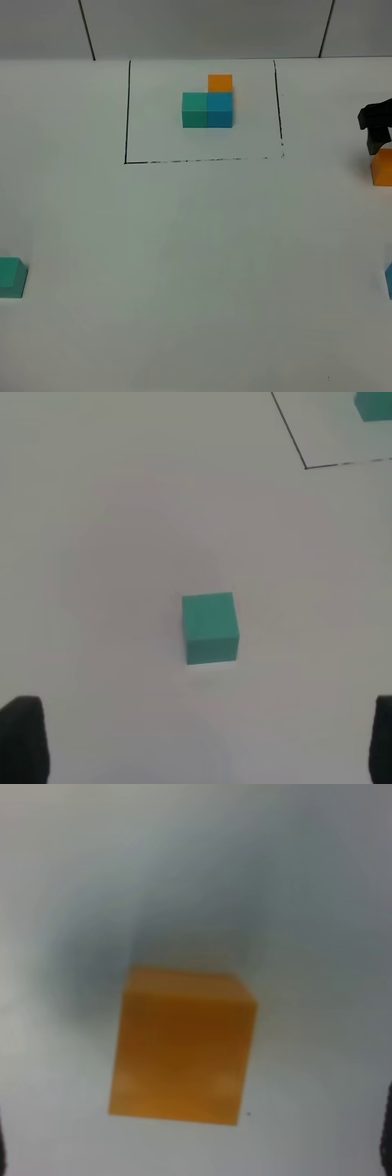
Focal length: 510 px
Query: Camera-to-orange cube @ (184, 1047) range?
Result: 0.153 metres.
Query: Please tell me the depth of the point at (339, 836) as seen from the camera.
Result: 0.184 metres.
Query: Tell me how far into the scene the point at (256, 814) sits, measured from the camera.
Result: 0.179 metres.
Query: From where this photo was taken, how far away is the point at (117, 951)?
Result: 0.184 metres.
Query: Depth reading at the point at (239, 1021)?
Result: 0.155 metres.
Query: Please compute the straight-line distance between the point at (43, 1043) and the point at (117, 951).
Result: 0.043 metres.
